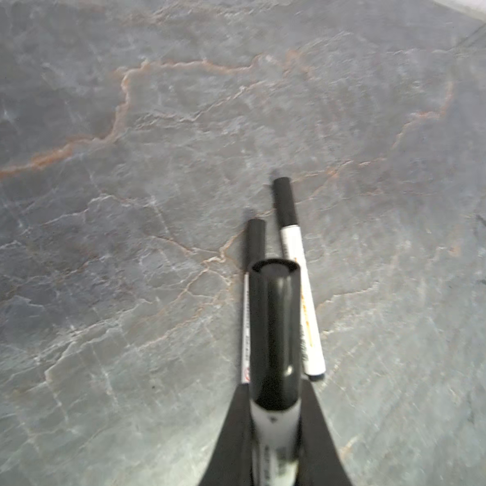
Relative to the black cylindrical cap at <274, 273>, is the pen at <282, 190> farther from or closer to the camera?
farther

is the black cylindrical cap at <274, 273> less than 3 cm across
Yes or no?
yes

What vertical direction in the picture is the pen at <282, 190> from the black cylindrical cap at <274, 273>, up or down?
up

